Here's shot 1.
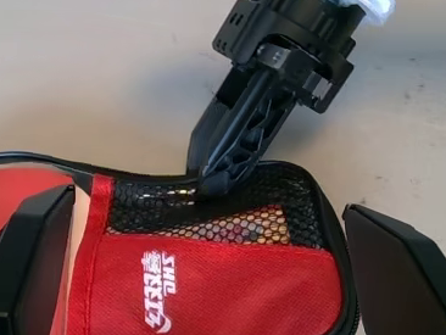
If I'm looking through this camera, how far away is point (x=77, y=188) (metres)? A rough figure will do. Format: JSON {"estimate_m": 0.26}
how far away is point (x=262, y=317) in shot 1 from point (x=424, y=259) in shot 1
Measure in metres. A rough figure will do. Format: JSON {"estimate_m": 0.12}
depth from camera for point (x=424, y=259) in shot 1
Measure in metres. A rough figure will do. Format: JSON {"estimate_m": 0.10}
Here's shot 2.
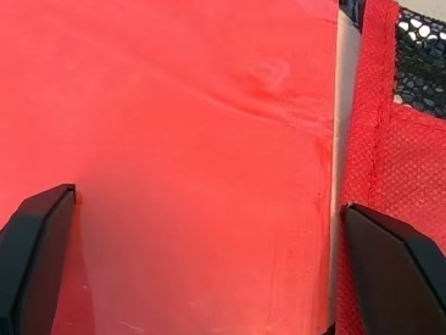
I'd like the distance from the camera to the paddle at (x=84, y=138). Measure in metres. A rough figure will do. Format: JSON {"estimate_m": 0.13}
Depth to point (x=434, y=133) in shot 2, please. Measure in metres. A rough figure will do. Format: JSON {"estimate_m": 0.14}
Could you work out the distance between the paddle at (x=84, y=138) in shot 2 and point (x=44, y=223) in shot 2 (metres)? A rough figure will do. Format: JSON {"estimate_m": 0.04}
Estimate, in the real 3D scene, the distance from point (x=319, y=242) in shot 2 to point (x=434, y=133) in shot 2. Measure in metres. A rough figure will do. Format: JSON {"estimate_m": 0.05}
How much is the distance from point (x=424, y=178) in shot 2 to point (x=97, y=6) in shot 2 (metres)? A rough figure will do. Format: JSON {"estimate_m": 0.11}
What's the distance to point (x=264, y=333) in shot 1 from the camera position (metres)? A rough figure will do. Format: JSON {"estimate_m": 0.20}
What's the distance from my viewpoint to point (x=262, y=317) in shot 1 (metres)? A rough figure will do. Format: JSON {"estimate_m": 0.20}
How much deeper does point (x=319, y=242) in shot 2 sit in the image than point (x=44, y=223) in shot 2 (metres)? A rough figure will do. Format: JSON {"estimate_m": 0.03}
